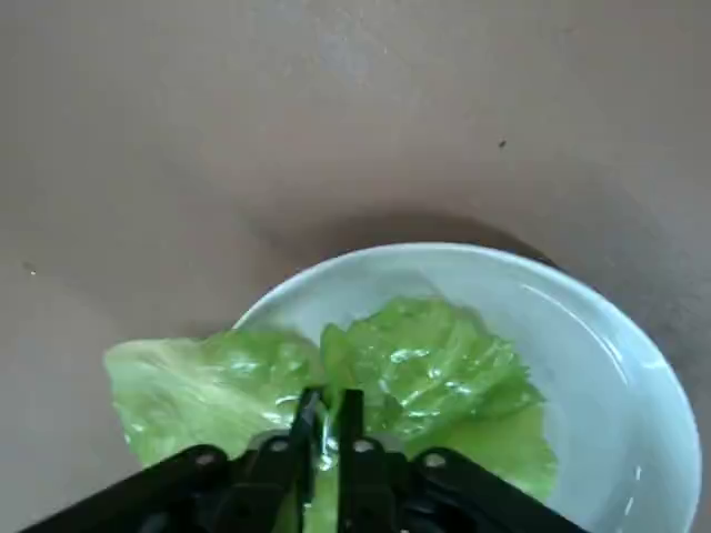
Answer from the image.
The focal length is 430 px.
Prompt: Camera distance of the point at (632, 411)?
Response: 14.9 centimetres

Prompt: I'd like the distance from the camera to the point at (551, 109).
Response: 13.7 centimetres

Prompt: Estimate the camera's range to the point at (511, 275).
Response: 14.3 centimetres

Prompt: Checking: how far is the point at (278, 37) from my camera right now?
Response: 14.2 centimetres

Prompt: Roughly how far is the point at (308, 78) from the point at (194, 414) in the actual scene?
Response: 12.3 centimetres

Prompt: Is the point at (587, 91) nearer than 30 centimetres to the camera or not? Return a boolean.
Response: true

